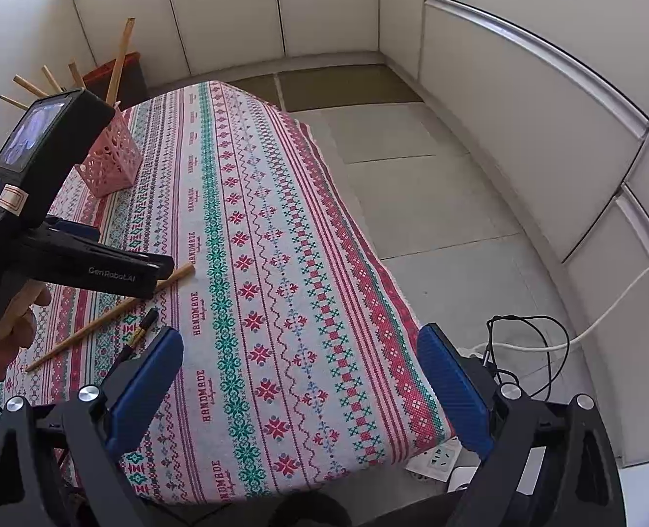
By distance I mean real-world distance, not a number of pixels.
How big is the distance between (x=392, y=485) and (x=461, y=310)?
0.32m

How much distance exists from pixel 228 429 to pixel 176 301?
12.0 cm

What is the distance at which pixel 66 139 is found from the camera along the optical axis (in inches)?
3.93

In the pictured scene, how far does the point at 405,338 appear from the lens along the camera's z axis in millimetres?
231

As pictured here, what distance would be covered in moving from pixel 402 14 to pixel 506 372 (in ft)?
3.54

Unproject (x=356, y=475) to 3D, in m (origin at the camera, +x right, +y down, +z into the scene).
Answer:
(0.025, 0.147, 0.173)

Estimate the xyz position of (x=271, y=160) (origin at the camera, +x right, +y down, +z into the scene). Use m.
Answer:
(-0.062, -0.123, 0.343)

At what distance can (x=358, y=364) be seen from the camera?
209 millimetres

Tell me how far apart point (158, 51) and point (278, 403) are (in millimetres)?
1306

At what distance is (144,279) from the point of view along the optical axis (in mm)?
157

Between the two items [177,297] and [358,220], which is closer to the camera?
[177,297]

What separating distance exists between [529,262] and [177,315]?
663 mm

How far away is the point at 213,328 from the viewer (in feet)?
0.75

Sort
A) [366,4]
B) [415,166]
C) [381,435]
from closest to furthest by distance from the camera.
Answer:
[381,435] → [415,166] → [366,4]

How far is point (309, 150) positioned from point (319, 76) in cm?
91.1

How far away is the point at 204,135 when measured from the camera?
0.39 m

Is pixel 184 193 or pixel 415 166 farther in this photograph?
pixel 415 166

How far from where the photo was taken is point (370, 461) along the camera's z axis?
17.3 cm

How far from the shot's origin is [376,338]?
0.724 ft

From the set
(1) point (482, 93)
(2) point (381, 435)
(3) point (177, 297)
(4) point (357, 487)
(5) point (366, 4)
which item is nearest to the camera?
(2) point (381, 435)

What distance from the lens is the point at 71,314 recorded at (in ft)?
0.76

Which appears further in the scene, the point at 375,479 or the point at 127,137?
the point at 375,479

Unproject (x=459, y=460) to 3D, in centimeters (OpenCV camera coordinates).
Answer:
(21.1, 30.1, 35.5)
